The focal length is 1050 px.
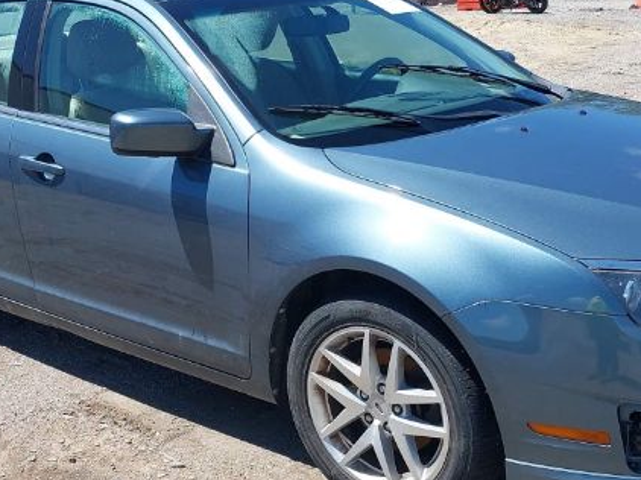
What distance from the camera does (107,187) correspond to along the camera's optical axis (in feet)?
12.8

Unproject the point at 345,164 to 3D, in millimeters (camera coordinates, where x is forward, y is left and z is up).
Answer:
(3392, -81, 241)

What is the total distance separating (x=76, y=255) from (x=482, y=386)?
1805mm

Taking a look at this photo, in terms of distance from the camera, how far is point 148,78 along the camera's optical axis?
155 inches

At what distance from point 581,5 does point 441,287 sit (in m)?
25.3

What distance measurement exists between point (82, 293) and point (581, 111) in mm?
2059

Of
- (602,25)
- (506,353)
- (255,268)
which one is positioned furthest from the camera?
(602,25)

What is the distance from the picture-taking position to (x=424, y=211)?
3.12 m

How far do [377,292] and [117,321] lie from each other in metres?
1.25

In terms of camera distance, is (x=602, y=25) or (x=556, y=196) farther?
(x=602, y=25)

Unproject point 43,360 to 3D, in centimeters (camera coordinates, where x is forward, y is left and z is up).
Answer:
(494, 129, -56)

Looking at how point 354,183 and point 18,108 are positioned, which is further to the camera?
point 18,108

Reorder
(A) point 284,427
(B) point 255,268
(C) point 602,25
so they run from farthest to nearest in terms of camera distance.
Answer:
(C) point 602,25
(A) point 284,427
(B) point 255,268

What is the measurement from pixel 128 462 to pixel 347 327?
1144 mm

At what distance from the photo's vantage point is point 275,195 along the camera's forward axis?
3435 mm

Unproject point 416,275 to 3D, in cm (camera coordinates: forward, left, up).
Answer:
(305, -28, -10)

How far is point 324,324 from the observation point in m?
3.35

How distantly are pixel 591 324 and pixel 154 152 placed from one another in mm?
1576

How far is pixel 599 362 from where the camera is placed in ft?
9.30

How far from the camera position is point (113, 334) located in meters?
4.11

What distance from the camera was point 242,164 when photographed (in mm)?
3547

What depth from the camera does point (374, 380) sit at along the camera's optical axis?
330 centimetres

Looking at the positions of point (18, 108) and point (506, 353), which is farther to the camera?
point (18, 108)
